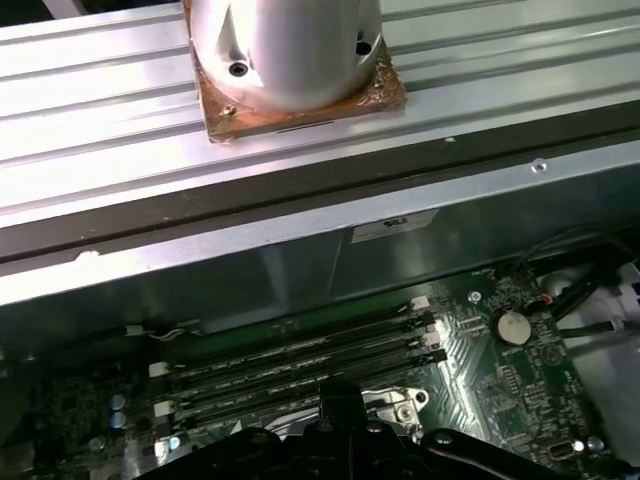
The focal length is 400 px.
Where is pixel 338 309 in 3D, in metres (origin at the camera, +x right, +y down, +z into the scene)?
(0.012, 0.039, 0.237)

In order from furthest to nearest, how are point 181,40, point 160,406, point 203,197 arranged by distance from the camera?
point 181,40, point 160,406, point 203,197

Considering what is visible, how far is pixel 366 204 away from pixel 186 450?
0.182 meters

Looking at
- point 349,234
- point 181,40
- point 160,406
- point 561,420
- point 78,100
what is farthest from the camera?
point 181,40

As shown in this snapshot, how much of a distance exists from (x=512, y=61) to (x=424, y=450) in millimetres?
341

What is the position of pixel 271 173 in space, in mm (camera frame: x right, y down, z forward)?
(-12, -18, 99)

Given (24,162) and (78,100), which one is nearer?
(24,162)

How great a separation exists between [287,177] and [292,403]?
0.523 ft

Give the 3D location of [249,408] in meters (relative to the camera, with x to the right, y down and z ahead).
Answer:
(-0.038, 0.090, 0.217)

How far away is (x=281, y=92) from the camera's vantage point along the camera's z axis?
28.5 cm

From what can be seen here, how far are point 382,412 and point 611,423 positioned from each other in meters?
0.144

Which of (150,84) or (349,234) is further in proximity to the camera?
(150,84)

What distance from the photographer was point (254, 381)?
0.221 m

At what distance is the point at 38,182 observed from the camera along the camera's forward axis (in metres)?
0.279

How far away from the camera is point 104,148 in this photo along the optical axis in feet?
0.957

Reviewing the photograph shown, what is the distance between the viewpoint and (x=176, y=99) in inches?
12.25

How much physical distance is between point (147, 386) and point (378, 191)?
0.186 m

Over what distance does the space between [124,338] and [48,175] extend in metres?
0.166

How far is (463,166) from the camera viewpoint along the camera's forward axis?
10.3 cm

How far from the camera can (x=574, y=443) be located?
0.680 ft

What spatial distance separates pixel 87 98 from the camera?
0.306 metres

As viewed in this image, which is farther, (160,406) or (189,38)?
(189,38)

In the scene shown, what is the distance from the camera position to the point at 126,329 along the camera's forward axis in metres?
0.184
